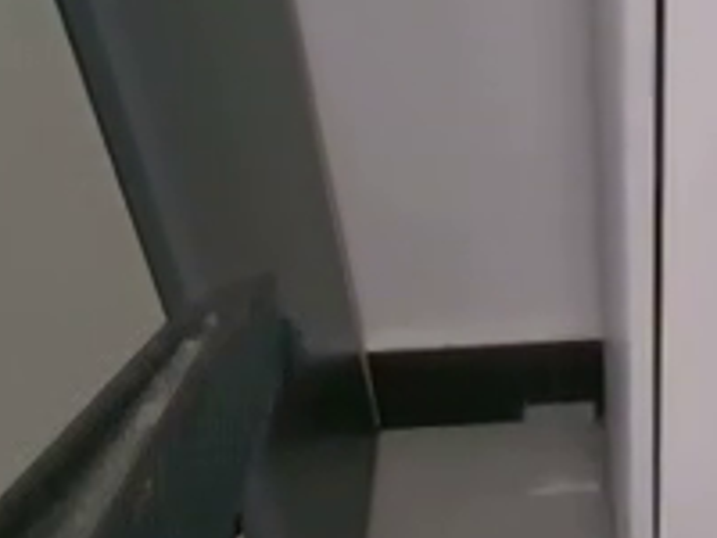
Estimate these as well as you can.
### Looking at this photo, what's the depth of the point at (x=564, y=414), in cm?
83.3 cm

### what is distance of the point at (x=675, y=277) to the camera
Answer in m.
0.439 m

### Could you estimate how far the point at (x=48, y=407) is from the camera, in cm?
50.8 cm

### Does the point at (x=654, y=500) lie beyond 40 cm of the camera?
Yes

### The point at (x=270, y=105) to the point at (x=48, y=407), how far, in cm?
19.2 cm

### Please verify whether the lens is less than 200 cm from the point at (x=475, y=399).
Yes

